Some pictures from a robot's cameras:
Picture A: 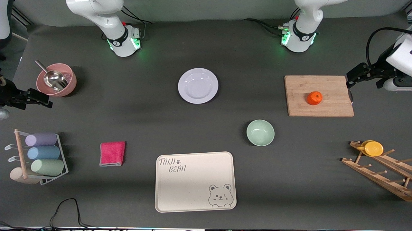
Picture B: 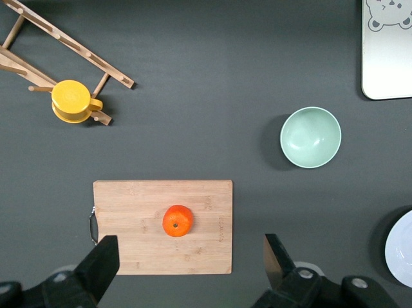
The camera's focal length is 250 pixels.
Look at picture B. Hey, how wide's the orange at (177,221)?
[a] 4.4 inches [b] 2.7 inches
b
